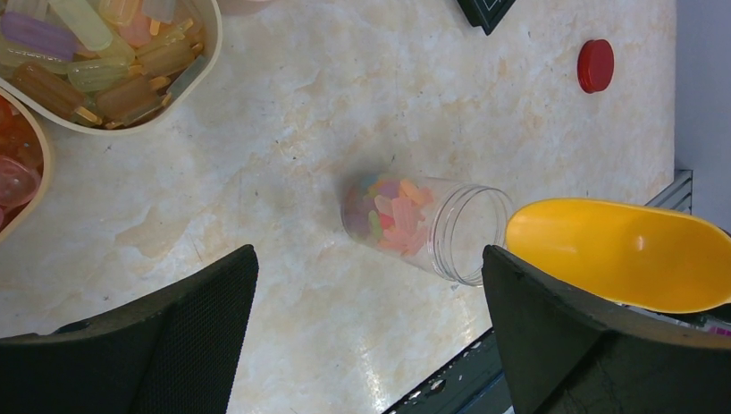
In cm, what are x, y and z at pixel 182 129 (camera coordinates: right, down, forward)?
(-11.5, -4.9, 24.2)

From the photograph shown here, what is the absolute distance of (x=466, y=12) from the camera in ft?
1.145

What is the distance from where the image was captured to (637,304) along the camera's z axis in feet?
0.731

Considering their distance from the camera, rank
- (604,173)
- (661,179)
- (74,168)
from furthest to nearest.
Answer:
1. (661,179)
2. (604,173)
3. (74,168)

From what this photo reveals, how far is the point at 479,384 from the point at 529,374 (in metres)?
0.386

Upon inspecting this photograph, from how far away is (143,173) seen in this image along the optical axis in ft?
0.767

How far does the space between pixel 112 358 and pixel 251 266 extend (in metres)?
0.075

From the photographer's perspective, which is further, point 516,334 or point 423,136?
point 423,136

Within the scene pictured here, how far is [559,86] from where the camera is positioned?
452 mm

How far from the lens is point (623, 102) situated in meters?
0.541

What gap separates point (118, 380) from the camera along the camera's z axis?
0.219 feet

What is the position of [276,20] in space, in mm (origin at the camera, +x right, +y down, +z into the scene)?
(-61, -128, 264)

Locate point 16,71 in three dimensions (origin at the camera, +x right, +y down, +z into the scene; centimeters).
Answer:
(-15.6, -6.0, 17.3)

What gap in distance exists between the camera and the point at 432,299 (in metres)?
0.385

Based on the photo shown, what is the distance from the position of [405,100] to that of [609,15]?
358 mm

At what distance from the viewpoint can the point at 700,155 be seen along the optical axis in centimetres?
68.5

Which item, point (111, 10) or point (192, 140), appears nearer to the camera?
point (111, 10)

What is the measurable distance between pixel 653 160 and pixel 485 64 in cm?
43.4

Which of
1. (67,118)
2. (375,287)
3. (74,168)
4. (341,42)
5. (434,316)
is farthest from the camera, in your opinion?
(434,316)

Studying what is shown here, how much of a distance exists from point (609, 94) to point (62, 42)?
1.920 ft

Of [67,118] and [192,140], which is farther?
[192,140]

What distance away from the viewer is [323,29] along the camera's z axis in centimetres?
28.3

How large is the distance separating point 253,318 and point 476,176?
253 millimetres
